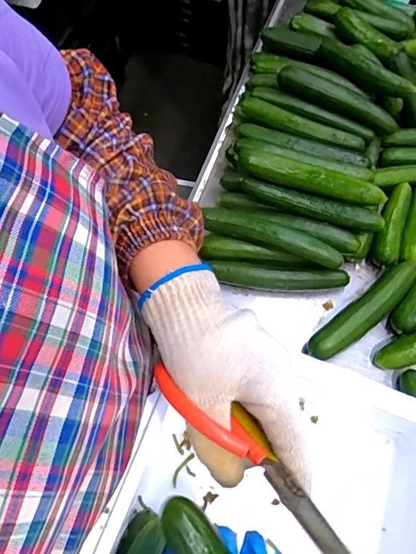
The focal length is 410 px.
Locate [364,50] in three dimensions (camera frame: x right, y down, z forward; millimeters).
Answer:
(218, -319, 553)

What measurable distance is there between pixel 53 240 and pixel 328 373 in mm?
263

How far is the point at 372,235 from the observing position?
1.641ft

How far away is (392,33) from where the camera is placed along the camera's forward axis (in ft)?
1.957

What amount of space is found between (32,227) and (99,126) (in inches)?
6.70

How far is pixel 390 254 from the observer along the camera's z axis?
0.504 m

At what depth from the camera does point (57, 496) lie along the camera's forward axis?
0.665 feet

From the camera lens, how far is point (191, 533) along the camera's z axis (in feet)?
0.802

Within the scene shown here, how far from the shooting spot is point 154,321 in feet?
0.916

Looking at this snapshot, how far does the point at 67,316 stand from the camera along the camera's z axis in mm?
205

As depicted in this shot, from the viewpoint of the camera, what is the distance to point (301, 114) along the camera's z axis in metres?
0.545

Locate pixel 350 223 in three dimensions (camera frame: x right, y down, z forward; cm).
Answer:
(17.1, -6.8, 48.9)

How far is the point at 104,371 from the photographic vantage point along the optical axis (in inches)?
8.94

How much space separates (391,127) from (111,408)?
52.7 centimetres

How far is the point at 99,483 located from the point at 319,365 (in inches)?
8.00

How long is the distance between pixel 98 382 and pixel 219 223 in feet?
0.999

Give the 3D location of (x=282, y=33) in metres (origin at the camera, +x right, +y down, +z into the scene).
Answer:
(0.117, -0.386, 0.622)
